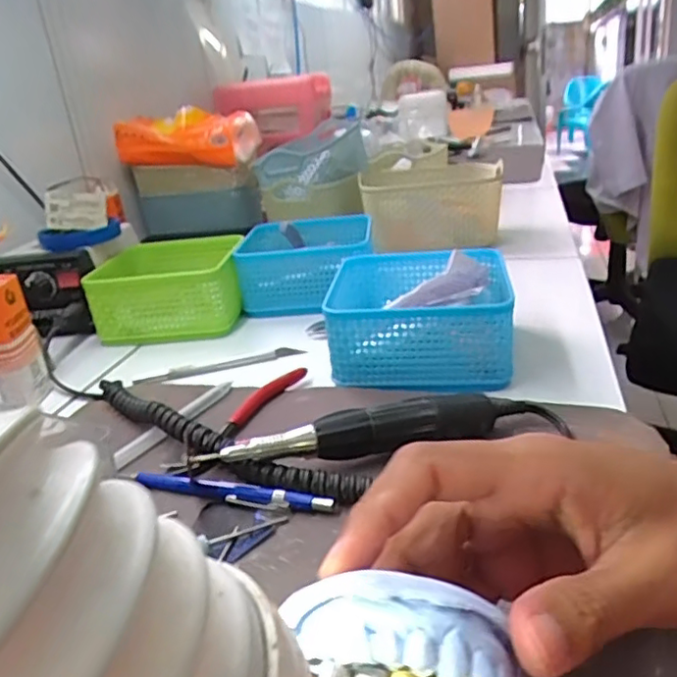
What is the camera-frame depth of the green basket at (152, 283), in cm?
61.1
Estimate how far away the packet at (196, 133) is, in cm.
80.5
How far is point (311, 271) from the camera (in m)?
0.603
